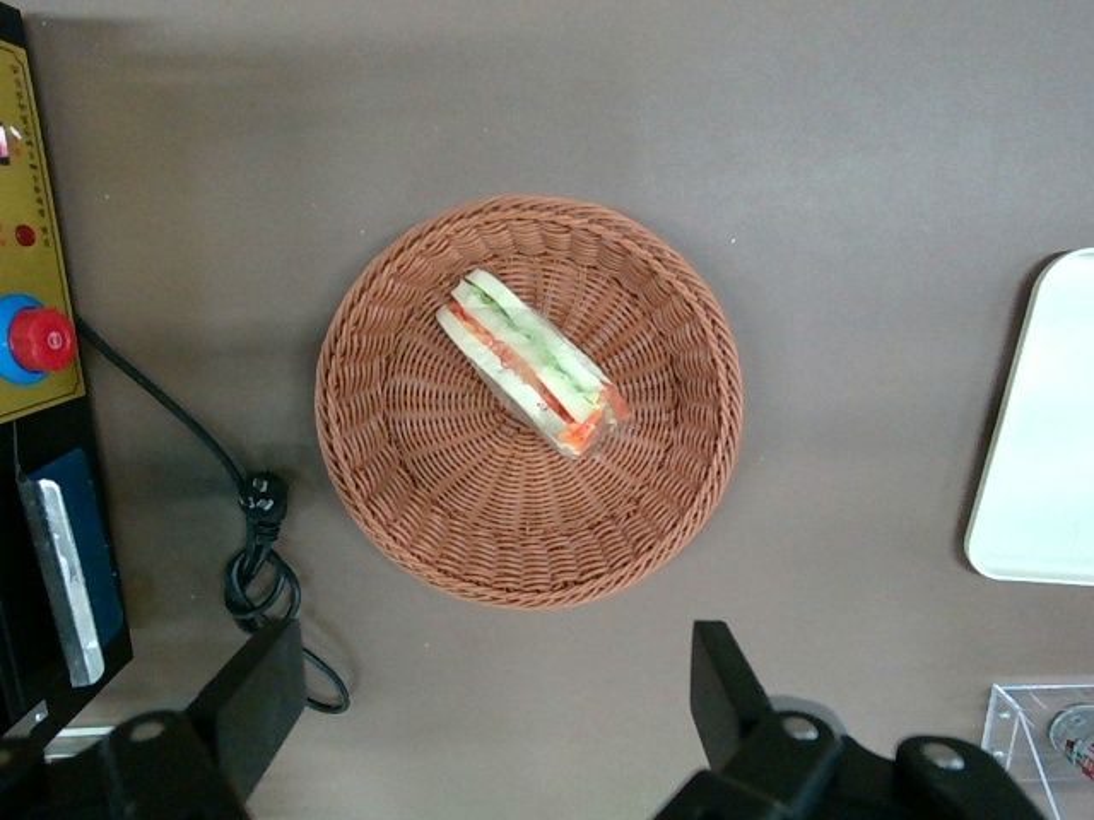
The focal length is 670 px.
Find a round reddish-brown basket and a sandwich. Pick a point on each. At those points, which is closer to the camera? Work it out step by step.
Round reddish-brown basket: pixel (368, 462), depth: about 48.6 cm
Sandwich: pixel (530, 361), depth: about 40.2 cm
Depths: 40.2 < 48.6
Closer to the camera: sandwich
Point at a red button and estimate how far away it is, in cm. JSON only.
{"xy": [35, 332], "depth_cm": 40.5}
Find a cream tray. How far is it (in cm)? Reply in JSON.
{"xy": [1041, 426], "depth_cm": 51.4}
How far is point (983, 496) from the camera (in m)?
0.528
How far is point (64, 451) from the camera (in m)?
0.465
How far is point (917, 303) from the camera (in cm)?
49.2
